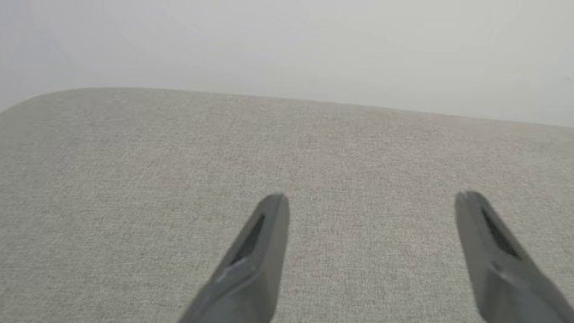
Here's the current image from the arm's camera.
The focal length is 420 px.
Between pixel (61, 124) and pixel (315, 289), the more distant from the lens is pixel (61, 124).
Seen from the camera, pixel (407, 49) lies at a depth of 0.637 m.
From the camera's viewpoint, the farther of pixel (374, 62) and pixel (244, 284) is pixel (374, 62).
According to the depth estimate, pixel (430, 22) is 0.611 m from the camera.
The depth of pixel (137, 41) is 0.672 m.
